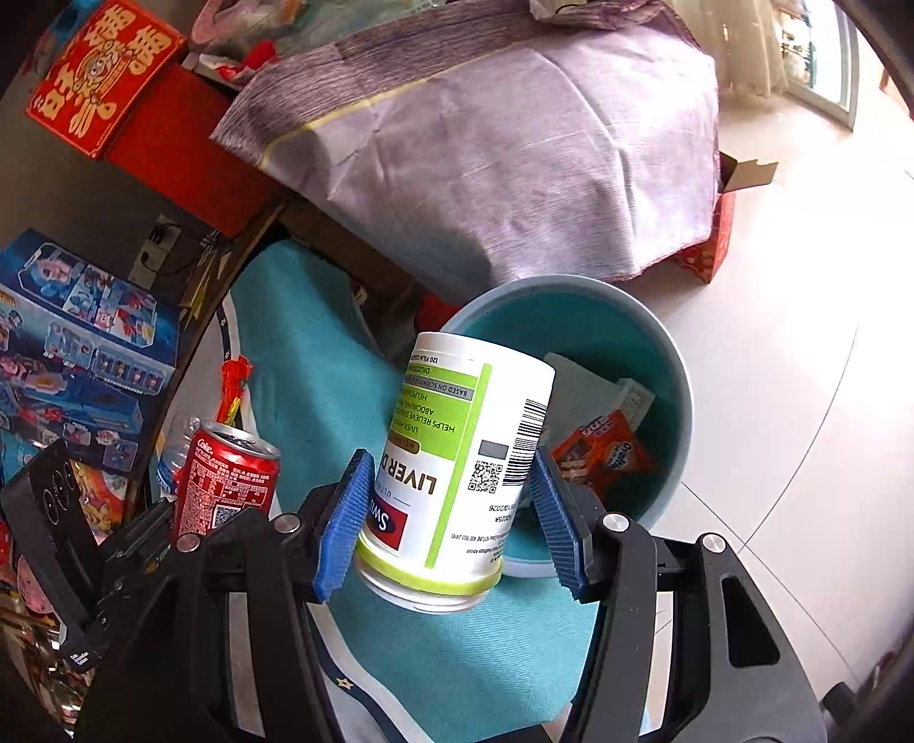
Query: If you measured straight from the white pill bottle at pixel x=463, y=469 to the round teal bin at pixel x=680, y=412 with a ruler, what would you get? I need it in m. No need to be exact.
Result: 0.18 m
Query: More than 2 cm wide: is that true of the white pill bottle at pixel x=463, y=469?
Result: Yes
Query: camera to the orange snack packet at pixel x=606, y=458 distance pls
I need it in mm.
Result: 263 mm
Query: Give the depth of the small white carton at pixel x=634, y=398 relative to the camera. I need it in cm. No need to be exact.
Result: 28 cm
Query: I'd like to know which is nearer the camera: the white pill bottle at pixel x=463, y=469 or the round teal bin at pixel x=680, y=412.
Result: The white pill bottle
